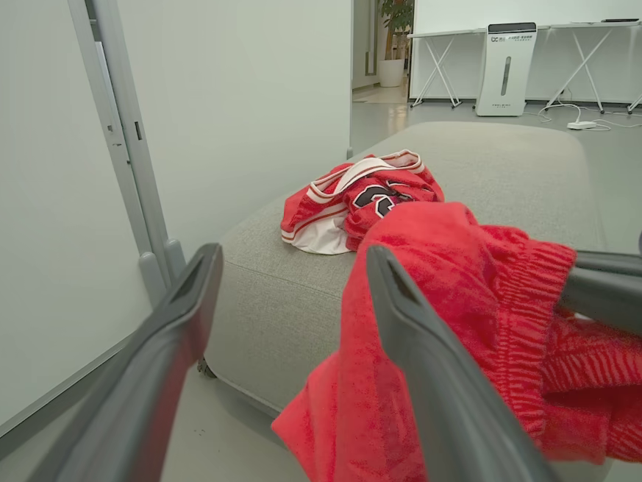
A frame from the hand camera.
From the spot at (190,84), how far is the spot at (595,141) (cm)? No need to be exact.
around 252 cm
What's the distance from my viewpoint to the spot at (562,59) (cm)? No need to be exact.
around 303 cm
The spot at (595,141): less than 100 cm from camera? (Y/N)
N
For this image, determine the depth of the spot at (587,46). (in cm) No need to be exact.
around 291 cm
